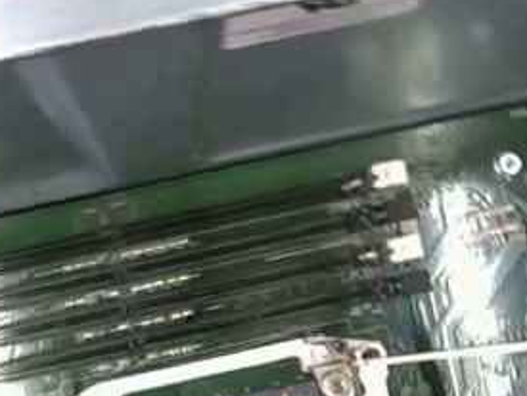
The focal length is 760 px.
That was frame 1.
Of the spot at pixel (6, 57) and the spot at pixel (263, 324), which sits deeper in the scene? The spot at pixel (263, 324)
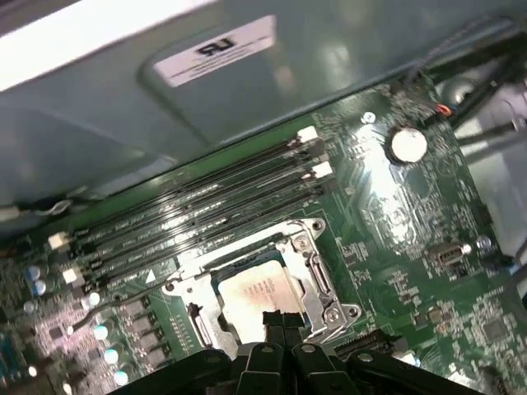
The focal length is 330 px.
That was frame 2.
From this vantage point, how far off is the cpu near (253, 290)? About 0.188 m
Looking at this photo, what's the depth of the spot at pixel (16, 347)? About 0.197 m
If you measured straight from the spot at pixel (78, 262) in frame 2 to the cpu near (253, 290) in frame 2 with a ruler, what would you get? About 0.100 m
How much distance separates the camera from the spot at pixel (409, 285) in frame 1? About 0.210 m
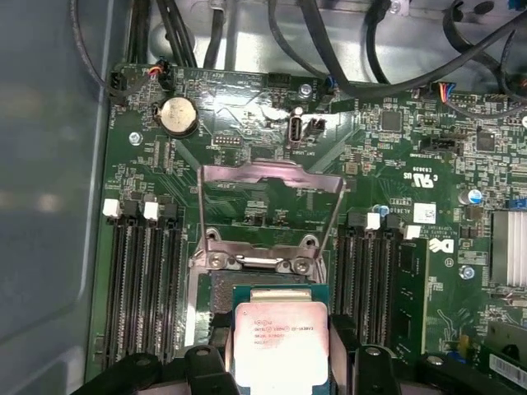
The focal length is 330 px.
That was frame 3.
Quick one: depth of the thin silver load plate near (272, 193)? About 0.189 m
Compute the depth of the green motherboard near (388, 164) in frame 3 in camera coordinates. About 0.193 m
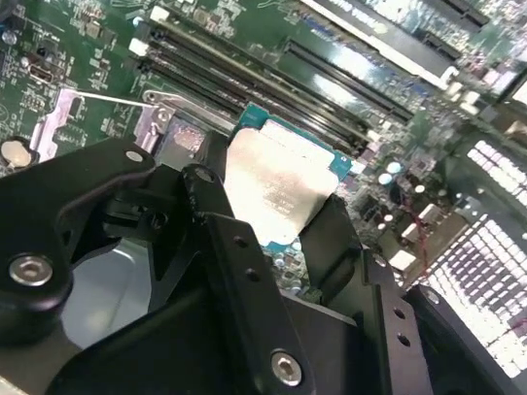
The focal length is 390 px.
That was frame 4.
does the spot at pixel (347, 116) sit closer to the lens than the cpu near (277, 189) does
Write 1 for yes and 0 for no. 0
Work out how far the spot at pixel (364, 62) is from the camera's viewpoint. About 0.232 m
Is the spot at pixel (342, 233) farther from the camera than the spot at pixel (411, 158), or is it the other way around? The spot at pixel (411, 158)
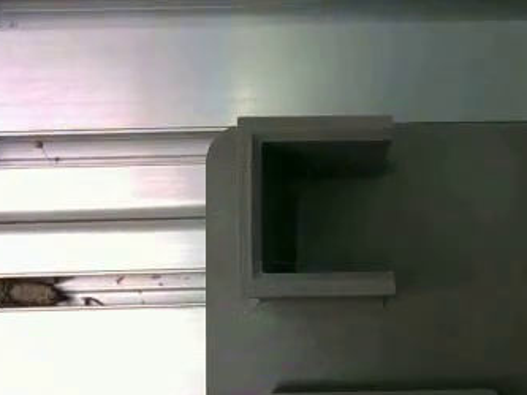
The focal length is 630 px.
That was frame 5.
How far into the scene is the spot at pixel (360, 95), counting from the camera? About 0.179 m
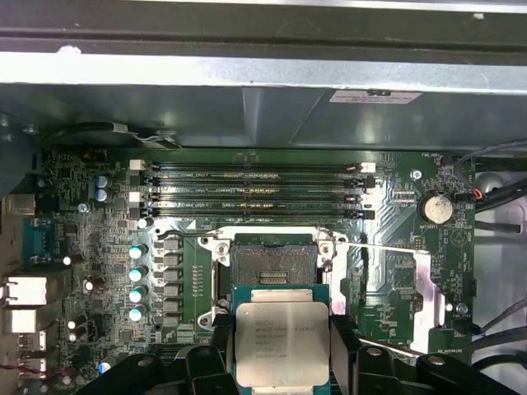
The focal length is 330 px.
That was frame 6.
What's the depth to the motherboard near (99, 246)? About 0.222 m
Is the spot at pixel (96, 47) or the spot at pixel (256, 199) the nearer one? The spot at pixel (96, 47)
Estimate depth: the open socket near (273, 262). About 0.223 m
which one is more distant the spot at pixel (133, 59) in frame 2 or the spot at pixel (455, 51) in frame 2 The spot at pixel (455, 51) in frame 2
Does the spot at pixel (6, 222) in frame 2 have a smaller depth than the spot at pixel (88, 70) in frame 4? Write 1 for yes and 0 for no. 1
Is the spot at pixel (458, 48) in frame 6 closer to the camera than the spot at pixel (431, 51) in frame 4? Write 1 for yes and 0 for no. 1
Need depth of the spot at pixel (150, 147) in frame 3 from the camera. About 0.187 m
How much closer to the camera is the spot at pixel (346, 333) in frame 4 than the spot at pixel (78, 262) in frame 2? 0.093 m
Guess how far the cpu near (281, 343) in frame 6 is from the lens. About 0.144 m
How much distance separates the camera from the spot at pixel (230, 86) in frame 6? About 0.075 m
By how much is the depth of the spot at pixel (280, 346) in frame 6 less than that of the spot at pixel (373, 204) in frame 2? 0.052 m
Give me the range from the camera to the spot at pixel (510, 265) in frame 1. About 0.229 m
